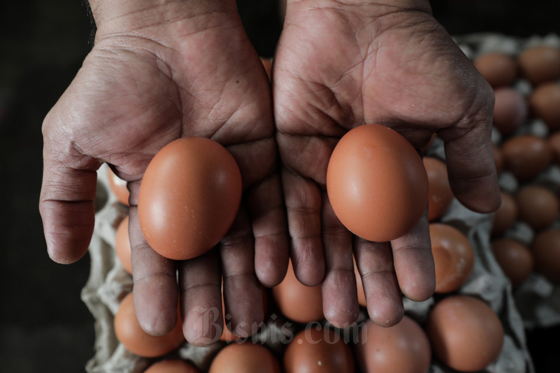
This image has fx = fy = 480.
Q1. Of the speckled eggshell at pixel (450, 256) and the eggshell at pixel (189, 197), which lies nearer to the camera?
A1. The eggshell.

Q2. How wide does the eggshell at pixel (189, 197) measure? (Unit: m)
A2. 0.046 m.

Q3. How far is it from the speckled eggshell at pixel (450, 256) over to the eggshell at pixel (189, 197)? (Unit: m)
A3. 0.163 m.

